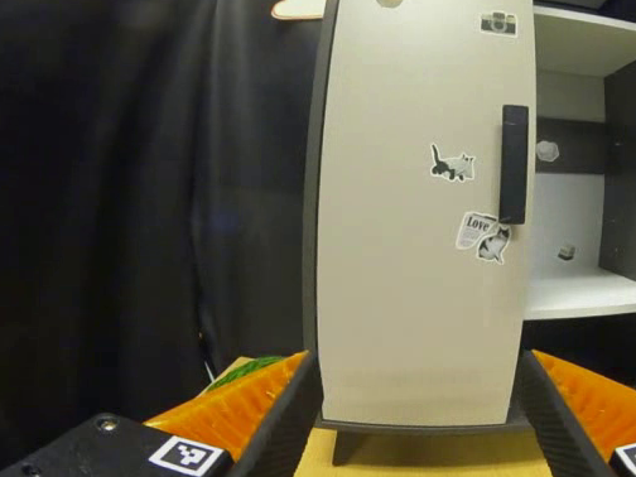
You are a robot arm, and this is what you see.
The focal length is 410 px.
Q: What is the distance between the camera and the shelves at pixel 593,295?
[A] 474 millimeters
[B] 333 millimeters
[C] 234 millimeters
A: A
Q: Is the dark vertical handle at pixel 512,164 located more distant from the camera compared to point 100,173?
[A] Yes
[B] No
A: B
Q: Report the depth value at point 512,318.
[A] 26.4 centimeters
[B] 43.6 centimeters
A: B
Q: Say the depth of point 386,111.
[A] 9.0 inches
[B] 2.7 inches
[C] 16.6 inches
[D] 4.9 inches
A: C
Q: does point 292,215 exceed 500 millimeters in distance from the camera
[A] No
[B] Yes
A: B
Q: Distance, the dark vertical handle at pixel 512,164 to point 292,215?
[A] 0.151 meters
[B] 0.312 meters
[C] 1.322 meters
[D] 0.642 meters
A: D
